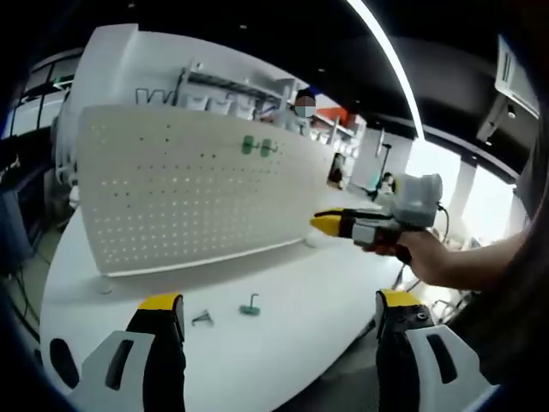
<question>Guess how far the point at [228, 106] is from the lens.
A) 189.0 in
B) 295.1 in
C) 77.5 in
D) 121.1 in</question>
<answer>C)</answer>
<question>Guess how far the point at [240, 293] is from the lens.
A) 15.2 in
B) 30.8 in</question>
<answer>A)</answer>
<question>Guess how far the point at [190, 341] is from the lens.
A) 9.3 in
B) 19.3 in
C) 2.1 in
D) 4.5 in</question>
<answer>A)</answer>
<question>Guess how far the point at [180, 284] is from the lens.
A) 23.5 in
B) 66.8 in
C) 39.6 in
D) 13.9 in</question>
<answer>D)</answer>
